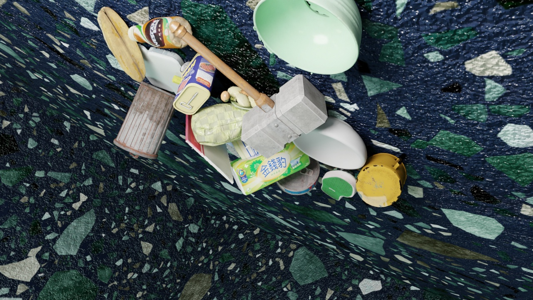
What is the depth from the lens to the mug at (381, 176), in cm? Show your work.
Edge pixels: (381, 153), (381, 207)
Physical size across the line of sight ≈ 12.0 cm
Apparent size = 207 - 153 = 54 px
Focal length ≈ 380 px
Distance = focal length * physical size / apparent size = 380 * 12.0 / 54 = 84.4 cm
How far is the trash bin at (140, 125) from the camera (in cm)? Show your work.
Edge pixels: (161, 89), (133, 154)
Physical size across the line of sight ≈ 20.6 cm
Apparent size = sqrt((161 - 133)^2 + (154 - 89)^2) = 71 px
Distance = focal length * physical size / apparent size = 380 * 20.6 / 71 = 110.3 cm
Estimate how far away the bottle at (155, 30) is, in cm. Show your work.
Edge pixels: (127, 32), (191, 32)
Physical size across the line of sight ≈ 13.1 cm
Apparent size = 191 - 127 = 64 px
Distance = focal length * physical size / apparent size = 380 * 13.1 / 64 = 77.8 cm
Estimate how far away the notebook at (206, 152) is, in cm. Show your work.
Edge pixels: (186, 115), (232, 183)
Physical size across the line of sight ≈ 20.1 cm
Apparent size = sqrt((232 - 186)^2 + (183 - 115)^2) = 82 px
Distance = focal length * physical size / apparent size = 380 * 20.1 / 82 = 93.1 cm
